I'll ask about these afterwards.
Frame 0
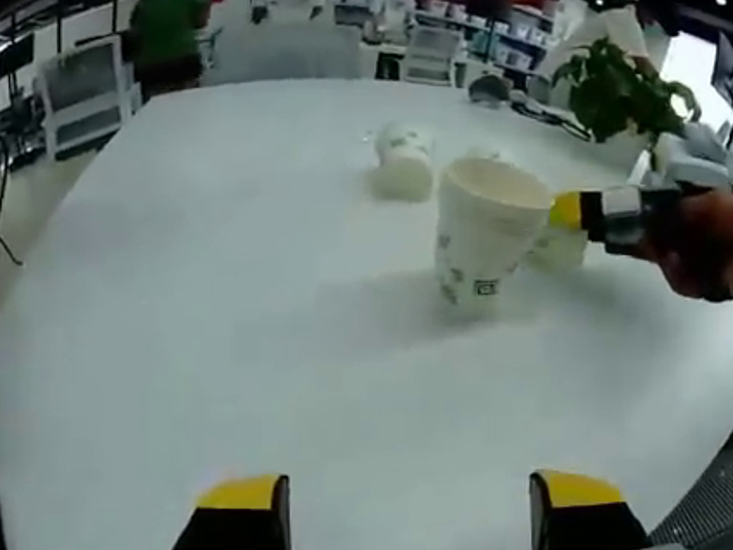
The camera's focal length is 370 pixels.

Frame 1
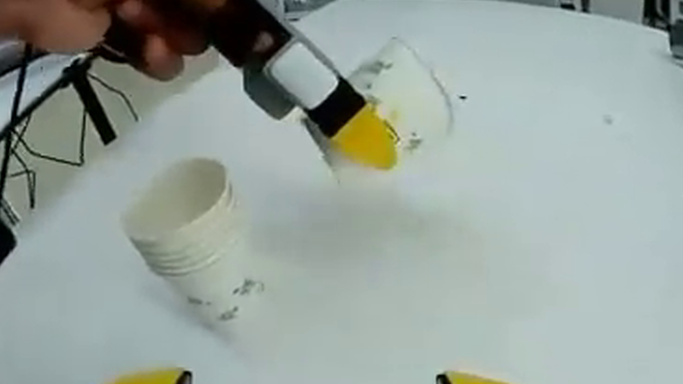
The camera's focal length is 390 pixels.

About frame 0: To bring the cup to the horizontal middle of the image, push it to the left.
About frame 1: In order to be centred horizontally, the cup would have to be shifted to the right.
